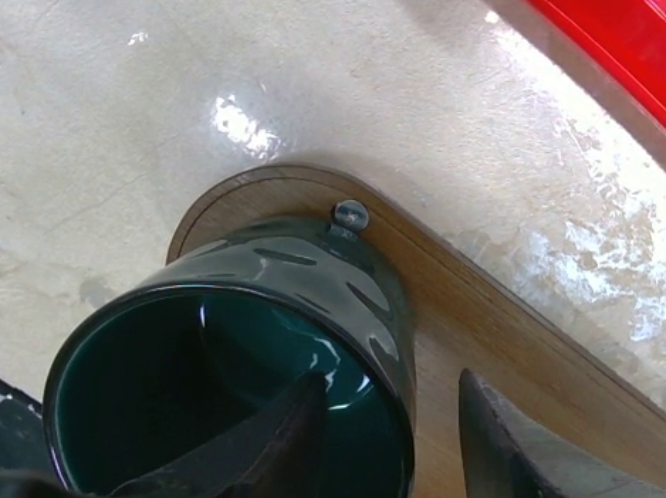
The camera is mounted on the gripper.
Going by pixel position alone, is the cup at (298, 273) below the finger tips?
no
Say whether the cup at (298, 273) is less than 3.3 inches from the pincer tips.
yes
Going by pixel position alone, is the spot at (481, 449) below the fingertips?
yes
